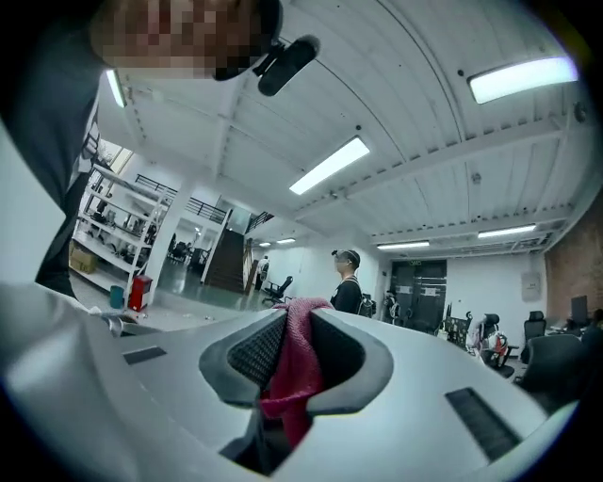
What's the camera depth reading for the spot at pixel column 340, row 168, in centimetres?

141 cm

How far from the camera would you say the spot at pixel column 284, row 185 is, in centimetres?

266 cm

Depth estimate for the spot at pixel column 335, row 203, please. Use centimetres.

247 cm

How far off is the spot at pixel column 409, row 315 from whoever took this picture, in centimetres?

200 cm

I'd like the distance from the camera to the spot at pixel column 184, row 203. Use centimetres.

233 cm

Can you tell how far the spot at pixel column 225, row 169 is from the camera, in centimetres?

249 cm

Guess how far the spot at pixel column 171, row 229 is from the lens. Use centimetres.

219 cm

